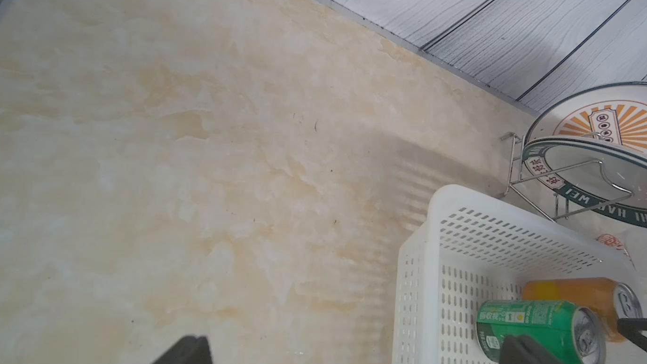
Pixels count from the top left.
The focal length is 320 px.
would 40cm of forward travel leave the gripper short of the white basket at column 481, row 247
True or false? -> false
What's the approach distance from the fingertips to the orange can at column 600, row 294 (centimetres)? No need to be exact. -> 19cm
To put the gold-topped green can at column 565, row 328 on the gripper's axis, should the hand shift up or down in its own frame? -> down
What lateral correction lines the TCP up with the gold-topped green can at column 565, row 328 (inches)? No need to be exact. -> right 8in
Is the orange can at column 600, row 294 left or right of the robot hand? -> right
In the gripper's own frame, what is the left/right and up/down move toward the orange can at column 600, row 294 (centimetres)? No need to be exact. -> right 28cm / down 19cm
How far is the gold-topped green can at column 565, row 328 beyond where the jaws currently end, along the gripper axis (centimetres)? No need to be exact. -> 14cm
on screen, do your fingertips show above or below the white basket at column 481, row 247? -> below
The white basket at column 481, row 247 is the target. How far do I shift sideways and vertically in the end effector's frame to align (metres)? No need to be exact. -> right 0.16m / down 0.17m
